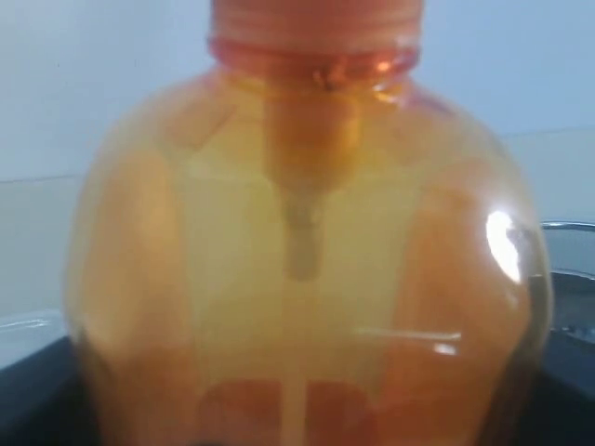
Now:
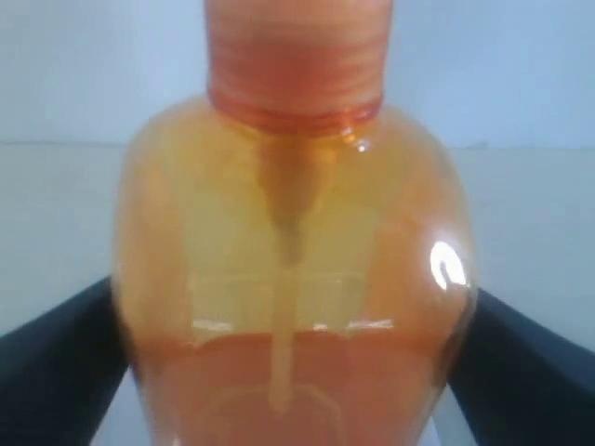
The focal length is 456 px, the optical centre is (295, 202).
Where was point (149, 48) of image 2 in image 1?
out of view
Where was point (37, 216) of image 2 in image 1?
out of view
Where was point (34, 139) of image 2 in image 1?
out of view
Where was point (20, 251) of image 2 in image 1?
out of view
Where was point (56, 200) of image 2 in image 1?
out of view
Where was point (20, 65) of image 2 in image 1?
out of view
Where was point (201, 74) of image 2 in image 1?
out of view
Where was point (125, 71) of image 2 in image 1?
out of view
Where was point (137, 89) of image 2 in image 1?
out of view
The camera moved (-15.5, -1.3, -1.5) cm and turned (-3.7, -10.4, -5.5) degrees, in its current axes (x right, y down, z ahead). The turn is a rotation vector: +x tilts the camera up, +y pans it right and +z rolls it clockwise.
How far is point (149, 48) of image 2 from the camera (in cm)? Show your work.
Same point in image 1: out of view, so can't triangulate
Depth ≈ 45.1 cm
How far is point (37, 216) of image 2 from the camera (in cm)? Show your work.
Same point in image 1: out of view, so can't triangulate
Depth ≈ 41.7 cm
